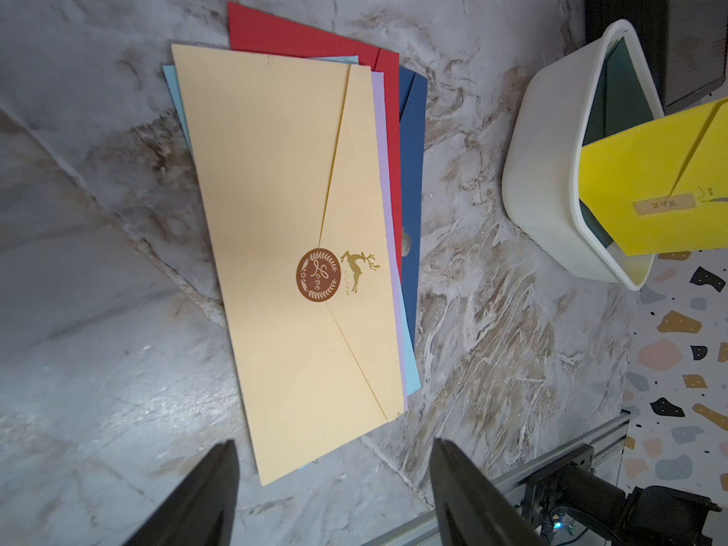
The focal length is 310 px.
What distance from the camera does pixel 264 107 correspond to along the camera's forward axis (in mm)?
163

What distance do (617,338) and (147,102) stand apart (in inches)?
27.69

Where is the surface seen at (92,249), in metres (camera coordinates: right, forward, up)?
(-0.119, 0.122, 0.010)

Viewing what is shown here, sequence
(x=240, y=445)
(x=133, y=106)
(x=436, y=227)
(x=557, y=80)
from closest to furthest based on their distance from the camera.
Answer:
1. (x=133, y=106)
2. (x=240, y=445)
3. (x=436, y=227)
4. (x=557, y=80)

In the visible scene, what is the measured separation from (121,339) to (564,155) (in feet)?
1.040

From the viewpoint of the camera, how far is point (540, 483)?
0.408 meters

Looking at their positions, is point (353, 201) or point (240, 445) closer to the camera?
point (240, 445)

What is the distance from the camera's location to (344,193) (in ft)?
0.652

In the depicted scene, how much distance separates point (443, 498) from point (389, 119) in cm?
20.4

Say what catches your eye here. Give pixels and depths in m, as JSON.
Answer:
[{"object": "cream envelope", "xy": [290, 245], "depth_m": 0.179}]

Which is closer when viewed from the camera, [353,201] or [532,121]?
[353,201]

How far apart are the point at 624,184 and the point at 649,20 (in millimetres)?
157

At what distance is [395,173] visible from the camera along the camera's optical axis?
8.78 inches

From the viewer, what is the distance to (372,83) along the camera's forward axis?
0.672ft

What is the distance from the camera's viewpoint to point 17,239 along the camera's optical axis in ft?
0.353

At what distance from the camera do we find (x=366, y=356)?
8.73 inches

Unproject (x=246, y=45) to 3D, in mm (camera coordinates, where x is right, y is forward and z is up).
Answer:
(-61, 155, 109)

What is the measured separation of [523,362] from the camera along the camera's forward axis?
1.203 feet
